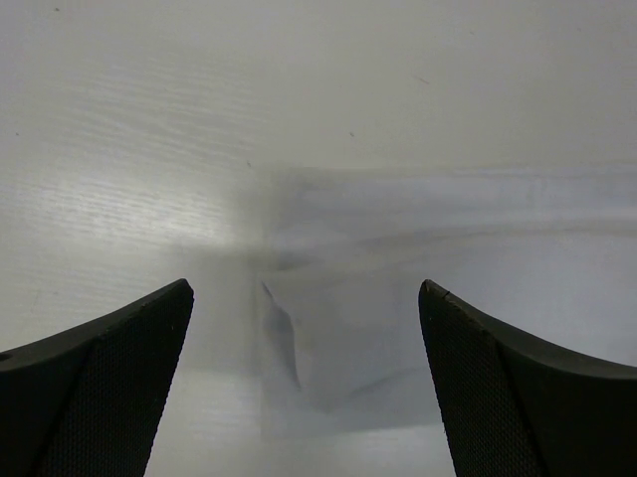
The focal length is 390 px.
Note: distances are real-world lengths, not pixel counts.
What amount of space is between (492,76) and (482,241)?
10.8cm

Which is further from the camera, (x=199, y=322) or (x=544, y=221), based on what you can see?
(x=544, y=221)

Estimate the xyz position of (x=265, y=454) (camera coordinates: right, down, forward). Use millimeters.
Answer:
(-33, 130, 237)

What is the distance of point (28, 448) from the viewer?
2.64 inches

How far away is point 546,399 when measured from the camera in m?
0.064

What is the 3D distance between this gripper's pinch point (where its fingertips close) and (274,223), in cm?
9.0

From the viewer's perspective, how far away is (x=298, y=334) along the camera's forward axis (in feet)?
0.778

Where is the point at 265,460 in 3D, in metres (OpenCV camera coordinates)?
(-0.033, 0.134, 0.237)

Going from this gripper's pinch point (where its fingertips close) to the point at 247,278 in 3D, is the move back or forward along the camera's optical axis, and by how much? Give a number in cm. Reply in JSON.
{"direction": "forward", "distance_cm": 8.2}

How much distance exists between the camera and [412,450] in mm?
253

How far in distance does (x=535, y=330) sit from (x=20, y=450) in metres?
0.281

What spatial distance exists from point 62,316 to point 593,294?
0.340m

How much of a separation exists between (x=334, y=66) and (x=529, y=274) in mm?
185

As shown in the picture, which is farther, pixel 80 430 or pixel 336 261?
pixel 336 261

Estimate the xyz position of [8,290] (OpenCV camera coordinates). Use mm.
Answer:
(-169, 26, 210)

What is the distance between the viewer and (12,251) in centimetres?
21.0

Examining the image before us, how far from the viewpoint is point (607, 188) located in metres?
0.269

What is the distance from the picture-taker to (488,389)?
8.6 cm

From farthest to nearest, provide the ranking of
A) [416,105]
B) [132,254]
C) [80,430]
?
[416,105]
[132,254]
[80,430]

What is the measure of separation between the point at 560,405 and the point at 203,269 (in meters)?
0.197

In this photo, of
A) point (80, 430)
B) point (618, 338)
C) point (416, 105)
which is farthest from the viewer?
point (618, 338)

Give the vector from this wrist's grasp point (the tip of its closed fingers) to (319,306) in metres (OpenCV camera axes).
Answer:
(0.007, 0.023, 0.089)

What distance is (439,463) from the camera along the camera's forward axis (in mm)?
257

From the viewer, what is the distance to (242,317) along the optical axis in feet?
0.759

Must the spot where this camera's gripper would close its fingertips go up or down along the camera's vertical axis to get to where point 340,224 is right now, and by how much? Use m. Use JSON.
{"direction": "up", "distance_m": 0.028}

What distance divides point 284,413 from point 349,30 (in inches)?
9.32

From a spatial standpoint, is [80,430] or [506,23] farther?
[506,23]
